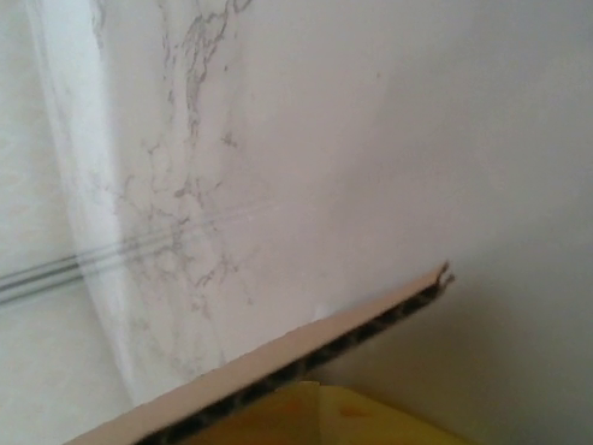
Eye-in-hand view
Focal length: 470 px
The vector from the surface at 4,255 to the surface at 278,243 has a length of 26in.
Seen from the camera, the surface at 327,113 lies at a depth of 3in.
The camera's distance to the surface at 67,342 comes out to 28in.
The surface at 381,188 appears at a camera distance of 3in.
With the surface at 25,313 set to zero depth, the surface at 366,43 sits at -25in.
